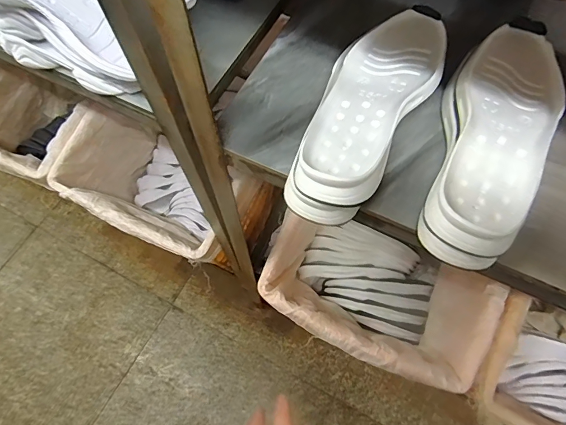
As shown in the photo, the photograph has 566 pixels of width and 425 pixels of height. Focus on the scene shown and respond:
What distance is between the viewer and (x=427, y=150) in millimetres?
490

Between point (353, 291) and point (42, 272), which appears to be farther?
point (42, 272)

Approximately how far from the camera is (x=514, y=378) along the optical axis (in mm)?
1024

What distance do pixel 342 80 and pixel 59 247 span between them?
1347 millimetres

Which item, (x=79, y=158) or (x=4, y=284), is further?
(x=4, y=284)

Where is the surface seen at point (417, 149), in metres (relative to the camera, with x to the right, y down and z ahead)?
(0.165, -0.077, 0.486)

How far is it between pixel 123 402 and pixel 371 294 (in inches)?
33.13

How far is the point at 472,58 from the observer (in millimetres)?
502

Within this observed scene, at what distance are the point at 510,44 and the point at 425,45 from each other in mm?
102

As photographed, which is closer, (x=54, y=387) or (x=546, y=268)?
(x=546, y=268)

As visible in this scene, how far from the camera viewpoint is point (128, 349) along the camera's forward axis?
1311 mm

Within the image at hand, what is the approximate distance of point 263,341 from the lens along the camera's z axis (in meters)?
1.326

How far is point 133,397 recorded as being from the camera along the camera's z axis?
1.251m

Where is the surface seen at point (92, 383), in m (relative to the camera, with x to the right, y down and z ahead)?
(-0.604, 0.542, 1.264)

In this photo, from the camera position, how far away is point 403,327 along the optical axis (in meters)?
1.115

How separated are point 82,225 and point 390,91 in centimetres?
136.6

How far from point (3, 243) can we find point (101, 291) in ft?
1.406

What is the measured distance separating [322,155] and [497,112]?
0.704 ft

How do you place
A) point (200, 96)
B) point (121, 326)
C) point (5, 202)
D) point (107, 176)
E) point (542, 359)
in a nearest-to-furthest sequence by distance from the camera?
point (200, 96) → point (542, 359) → point (107, 176) → point (121, 326) → point (5, 202)

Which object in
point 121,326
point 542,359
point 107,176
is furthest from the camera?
point 121,326

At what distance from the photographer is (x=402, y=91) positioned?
0.478 m

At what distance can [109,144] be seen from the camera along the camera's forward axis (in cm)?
120.4

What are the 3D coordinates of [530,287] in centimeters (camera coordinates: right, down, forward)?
(27.1, 8.2, 43.4)
